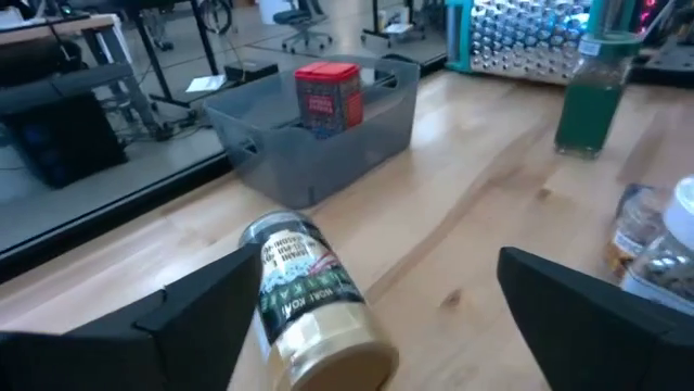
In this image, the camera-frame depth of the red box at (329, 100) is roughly 377 millimetres.
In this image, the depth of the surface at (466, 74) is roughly 582 millimetres.
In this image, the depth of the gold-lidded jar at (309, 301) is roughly 162 millimetres.
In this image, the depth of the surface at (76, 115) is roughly 2136 millimetres.
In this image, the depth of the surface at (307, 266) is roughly 180 millimetres.
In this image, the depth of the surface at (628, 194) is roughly 248 millimetres.
